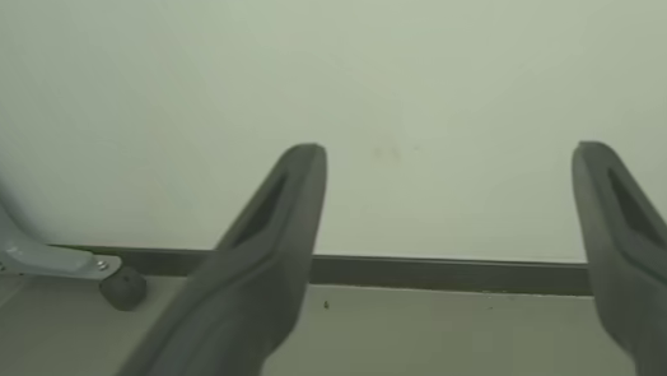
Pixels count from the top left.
The distance from the camera to the spot at pixel (318, 36) is 649 millimeters.
The camera sees the spot at pixel (103, 247) at a depth of 1026 millimeters.
The real-world distance between the spot at pixel (318, 36) and the spot at pixel (183, 233) is approximately 402 millimeters.
The camera is separated from the spot at pixel (183, 233) by 933 millimeters.
From the lens, the spot at pixel (541, 340) is about 686 millimeters away.
Between the spot at pixel (140, 41) and the spot at pixel (294, 94), the distance is 186 millimeters.
The camera's distance to the spot at pixel (140, 41) comes out to 750 millimeters.
Looking through the camera, the spot at pixel (294, 94) is about 708 millimeters away.
